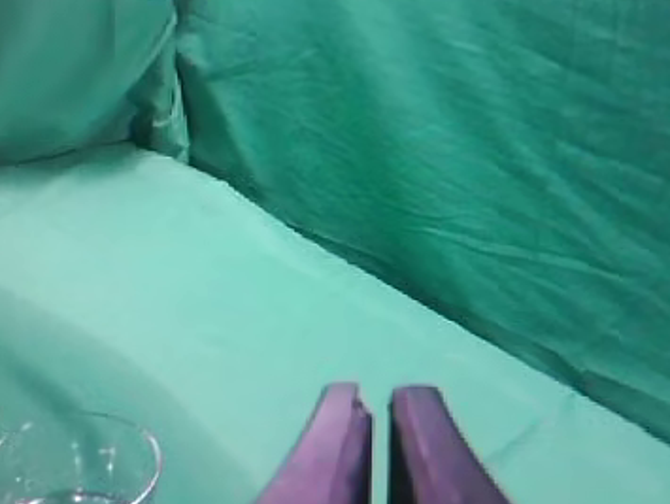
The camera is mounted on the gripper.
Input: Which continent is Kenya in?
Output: Kenya is in Africa.
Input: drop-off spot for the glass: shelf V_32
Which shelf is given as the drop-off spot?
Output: Shelf V_32
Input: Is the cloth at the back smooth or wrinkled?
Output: It is wrinkled.
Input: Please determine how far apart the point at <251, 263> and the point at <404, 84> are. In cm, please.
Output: about 21.1 cm
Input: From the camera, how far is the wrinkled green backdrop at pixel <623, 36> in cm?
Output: about 64.4 cm
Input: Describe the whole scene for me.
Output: Most of the view is green, with creased dark green cloth hanging behind a paler surface. A clear, round-rimmed glass object is partly in view at the lower left. Two gripper fingers reach in from the bottom edge, close together.
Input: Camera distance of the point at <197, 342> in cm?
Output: about 72.4 cm
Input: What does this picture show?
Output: It shows a gripper's two purple-tinted fingers over a pale green surface, with a clear glass object at the lower left and wrinkled green fabric behind.
